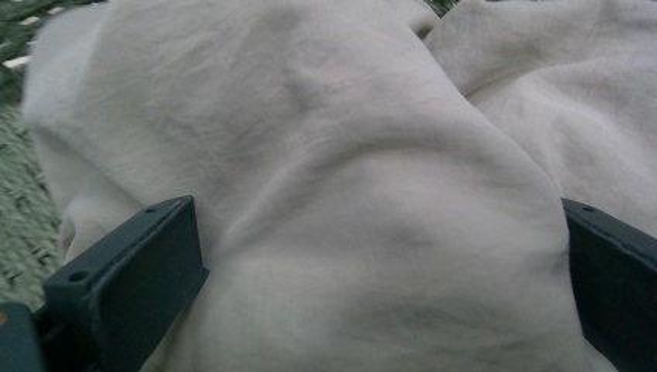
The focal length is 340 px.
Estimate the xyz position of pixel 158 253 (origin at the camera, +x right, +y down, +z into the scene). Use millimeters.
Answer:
(-38, 15, 75)

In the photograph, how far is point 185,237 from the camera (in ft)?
0.285

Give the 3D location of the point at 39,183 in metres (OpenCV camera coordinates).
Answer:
(-0.127, -0.001, 0.146)

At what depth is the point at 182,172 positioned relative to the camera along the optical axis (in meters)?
0.100

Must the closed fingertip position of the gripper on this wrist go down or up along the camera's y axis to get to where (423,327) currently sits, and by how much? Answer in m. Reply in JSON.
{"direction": "down", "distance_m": 0.027}

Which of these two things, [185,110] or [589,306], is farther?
[185,110]

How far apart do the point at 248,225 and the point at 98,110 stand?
6.0cm

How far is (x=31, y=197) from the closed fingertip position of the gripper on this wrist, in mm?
142

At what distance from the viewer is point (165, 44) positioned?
103mm

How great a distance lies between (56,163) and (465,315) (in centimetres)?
12.8

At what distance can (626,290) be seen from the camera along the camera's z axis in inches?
2.70

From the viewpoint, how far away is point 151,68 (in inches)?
4.06

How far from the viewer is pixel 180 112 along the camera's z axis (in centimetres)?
10.1

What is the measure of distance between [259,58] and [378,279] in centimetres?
7.2

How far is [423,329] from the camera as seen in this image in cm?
7.9

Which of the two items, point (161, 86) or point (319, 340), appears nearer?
point (319, 340)

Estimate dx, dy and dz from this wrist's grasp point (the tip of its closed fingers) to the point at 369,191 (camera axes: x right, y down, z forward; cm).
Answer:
(0.0, -0.5, -2.7)

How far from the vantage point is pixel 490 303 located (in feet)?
0.248

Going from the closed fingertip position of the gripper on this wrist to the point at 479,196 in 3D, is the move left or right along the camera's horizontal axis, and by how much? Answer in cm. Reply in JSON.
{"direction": "right", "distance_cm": 2.7}

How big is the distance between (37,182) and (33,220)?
0.018 metres

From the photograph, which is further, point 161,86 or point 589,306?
point 161,86

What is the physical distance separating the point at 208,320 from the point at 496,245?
75 mm

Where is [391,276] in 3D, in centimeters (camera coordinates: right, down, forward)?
(1.5, 2.2, 8.0)

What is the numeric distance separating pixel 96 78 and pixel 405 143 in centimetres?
9.4

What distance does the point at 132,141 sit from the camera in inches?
4.01
